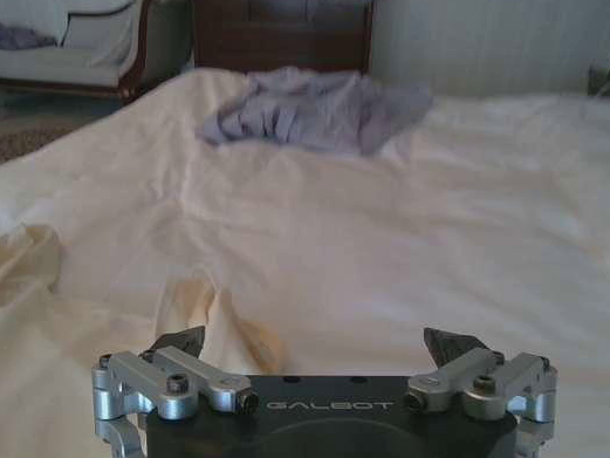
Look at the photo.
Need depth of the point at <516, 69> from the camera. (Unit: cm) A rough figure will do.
315 centimetres
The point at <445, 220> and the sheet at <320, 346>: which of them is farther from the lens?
the point at <445, 220>
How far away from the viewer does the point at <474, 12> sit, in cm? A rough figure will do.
303 centimetres
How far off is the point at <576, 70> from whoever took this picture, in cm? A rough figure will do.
308 centimetres
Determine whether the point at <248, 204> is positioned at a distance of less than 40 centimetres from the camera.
no
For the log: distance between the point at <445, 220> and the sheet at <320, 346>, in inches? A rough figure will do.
13 inches
